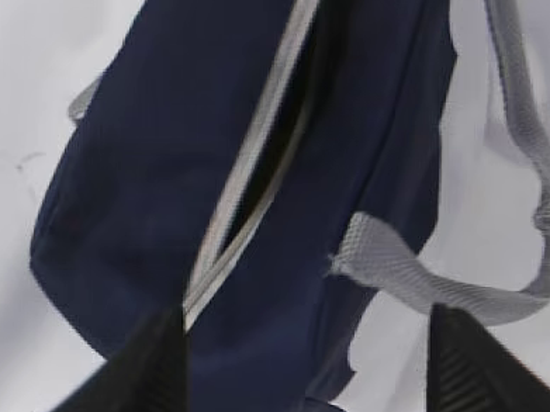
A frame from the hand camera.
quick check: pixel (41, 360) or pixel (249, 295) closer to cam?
Pixel (249, 295)
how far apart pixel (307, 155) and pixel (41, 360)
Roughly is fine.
27cm
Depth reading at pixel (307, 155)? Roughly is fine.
23cm
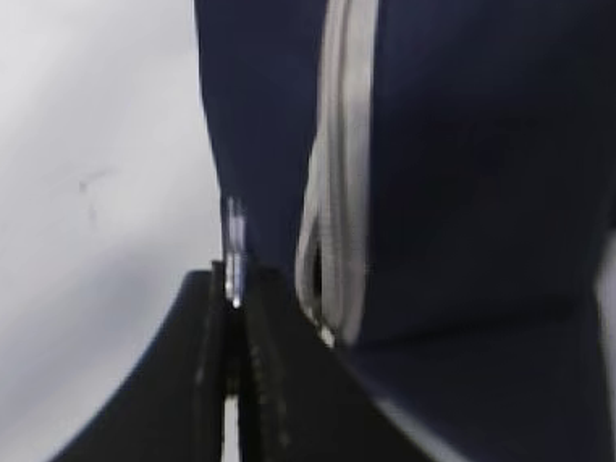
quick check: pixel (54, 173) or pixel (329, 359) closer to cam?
Pixel (329, 359)
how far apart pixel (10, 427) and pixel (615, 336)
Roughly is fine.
23cm
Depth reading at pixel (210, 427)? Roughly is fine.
8cm
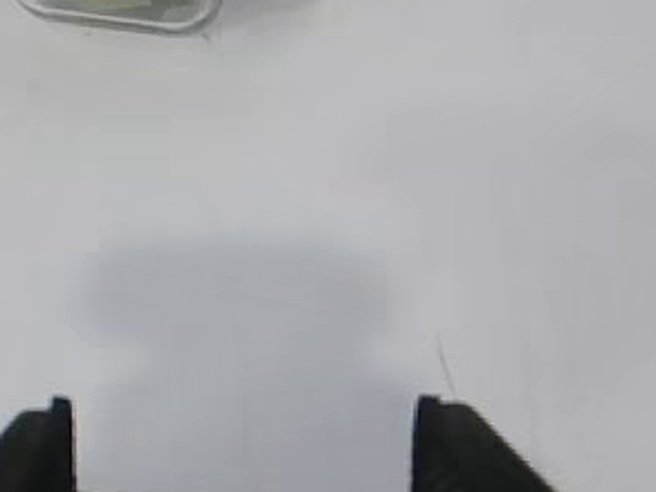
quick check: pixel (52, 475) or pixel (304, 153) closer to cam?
Pixel (52, 475)
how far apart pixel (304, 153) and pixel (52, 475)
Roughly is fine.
31cm
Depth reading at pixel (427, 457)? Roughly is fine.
11cm
